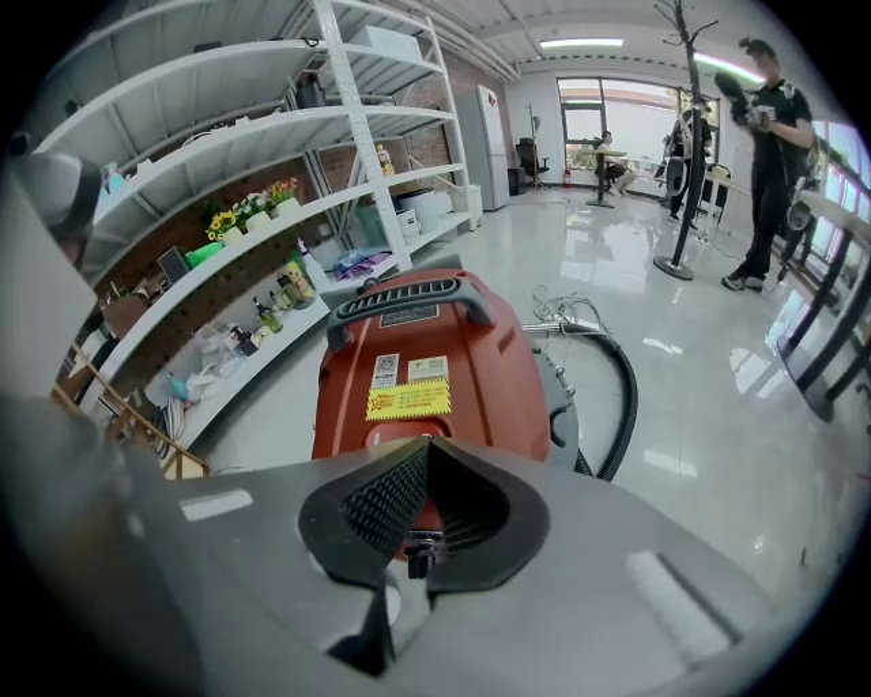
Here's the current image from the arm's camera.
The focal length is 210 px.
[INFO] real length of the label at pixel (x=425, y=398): 2.2 inches.
